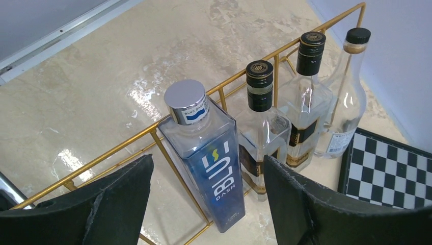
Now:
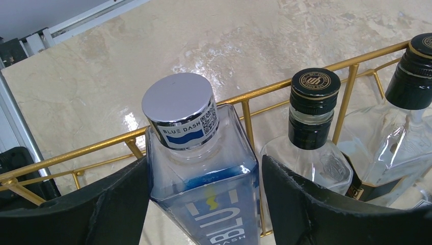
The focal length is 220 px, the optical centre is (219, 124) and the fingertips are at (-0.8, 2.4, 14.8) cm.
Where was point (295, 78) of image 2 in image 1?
[247, 68]
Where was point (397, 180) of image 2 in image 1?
[315, 121]
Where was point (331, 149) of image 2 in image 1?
[275, 111]
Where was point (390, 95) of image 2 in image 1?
[299, 69]
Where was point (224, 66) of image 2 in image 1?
[179, 73]
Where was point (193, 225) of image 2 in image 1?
[205, 177]
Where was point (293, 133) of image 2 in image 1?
[252, 103]
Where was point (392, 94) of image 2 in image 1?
[300, 68]
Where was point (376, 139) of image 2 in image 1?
[298, 99]
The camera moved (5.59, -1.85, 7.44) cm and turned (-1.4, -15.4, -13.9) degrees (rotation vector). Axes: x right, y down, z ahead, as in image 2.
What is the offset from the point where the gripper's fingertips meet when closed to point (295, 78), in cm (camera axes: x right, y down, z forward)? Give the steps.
Same point in image 1: (247, 68)
Lens distortion: small
With the camera's turn undone = (247, 68) rotated by (1.4, 15.4, 13.9) degrees = (326, 74)
Shift in x = 326 - 295 = 31 px
Pixels from centre = 326 - 219 = 107 px
Depth = (focal length * move right - pixels from centre * move ahead) / shift = (220 * 5.59 - 107 * 7.44) / 31 = (1229.8 - 796.08) / 31 = 433.72 / 31 = 14.0 cm
Right of the camera = (x - centre x) * depth / focal length = (295 - 219) * 14.0 / 220 = 4.8 cm
Down from the camera = (y - centre y) * depth / focal length = (78 - 124) * 14.0 / 220 = -2.9 cm
From the fingertips = (right, down, depth) - fingertips = (4.8, -2.9, 14.0) - (-0.8, 2.4, 14.8) = (5.6, -5.3, -0.8) cm
Would the fingertips close on that exact spot? no
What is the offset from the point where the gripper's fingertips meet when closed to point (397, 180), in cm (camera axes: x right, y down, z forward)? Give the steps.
Same point in image 1: (315, 121)
Lens distortion: small
With the camera's turn undone = (315, 121) rotated by (1.4, 15.4, 13.9) degrees = (394, 150)
Shift in y = 150 - 180 = -30 px
Pixels from centre = 150 - 124 = 26 px
Depth = (focal length * move down - pixels from centre * move ahead) / shift = (220 * (-1.85) - 26 * 7.44) / (-30) = (-407 - 193.44) / (-30) = -600.44 / (-30) = 20.0 cm
Right of the camera ≈ 16.4 cm
Down from the camera ≈ 5.2 cm
From the fingertips = (right, down, depth) - fingertips = (16.4, 5.2, 20.0) - (-0.8, 2.4, 14.8) = (17.2, 2.8, 5.2) cm
Would the fingertips close on that exact spot? no
